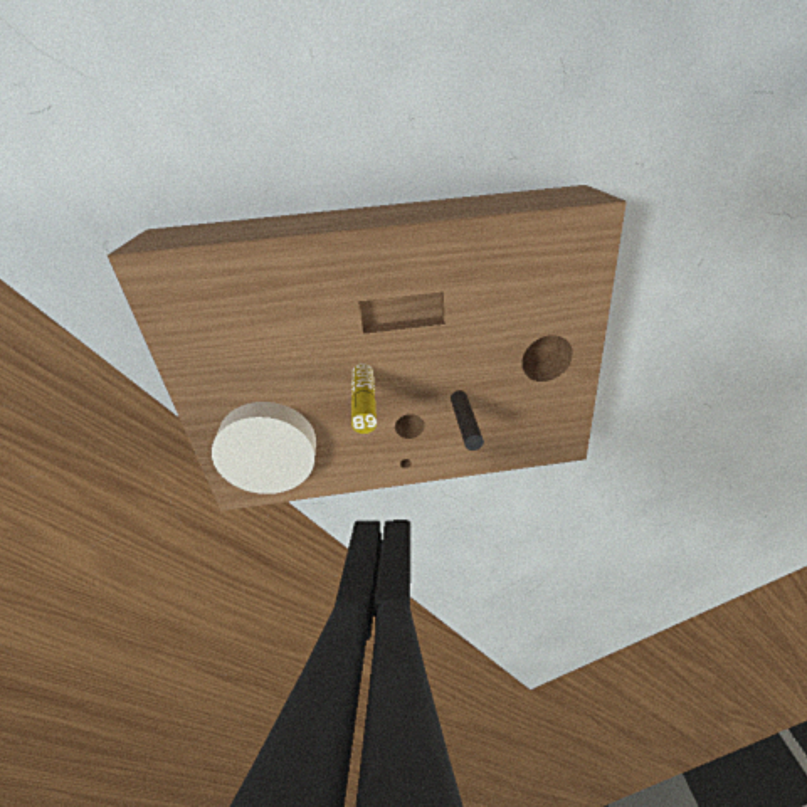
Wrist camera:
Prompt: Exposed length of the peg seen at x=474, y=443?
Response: 1.1 inches

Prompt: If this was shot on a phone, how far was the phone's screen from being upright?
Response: 56°

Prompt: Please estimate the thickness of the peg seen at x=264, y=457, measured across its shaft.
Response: 1.5 inches

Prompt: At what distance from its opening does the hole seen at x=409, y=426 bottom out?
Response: 0.4 inches

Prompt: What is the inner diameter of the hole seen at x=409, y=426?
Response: 0.5 inches

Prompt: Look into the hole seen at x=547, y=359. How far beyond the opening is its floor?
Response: 0.6 inches

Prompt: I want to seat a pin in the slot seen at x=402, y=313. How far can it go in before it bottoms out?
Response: 0.3 inches

